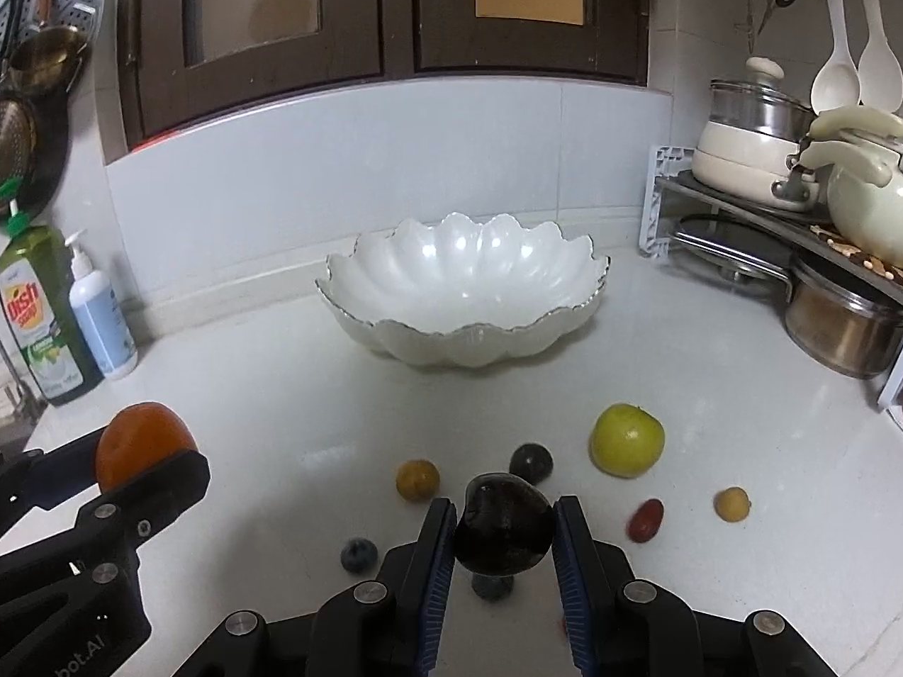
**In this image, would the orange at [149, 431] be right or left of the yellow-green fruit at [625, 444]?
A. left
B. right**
A.

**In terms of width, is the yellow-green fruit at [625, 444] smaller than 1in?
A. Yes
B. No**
B.

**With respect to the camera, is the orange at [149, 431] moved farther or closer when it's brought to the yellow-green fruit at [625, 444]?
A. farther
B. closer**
A.

